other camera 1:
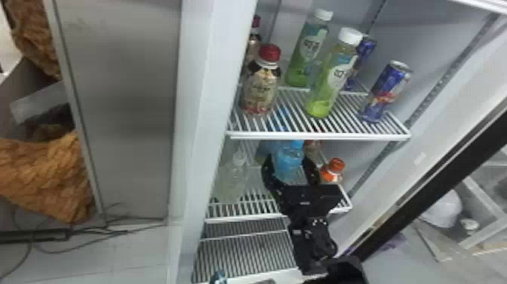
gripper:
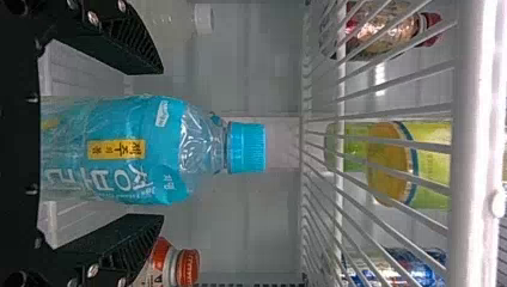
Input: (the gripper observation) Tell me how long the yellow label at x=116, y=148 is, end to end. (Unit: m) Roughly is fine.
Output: ~0.03 m
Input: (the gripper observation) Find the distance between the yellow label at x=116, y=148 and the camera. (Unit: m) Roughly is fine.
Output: ~0.13 m
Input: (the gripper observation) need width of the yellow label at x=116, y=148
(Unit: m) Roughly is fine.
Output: ~0.01 m
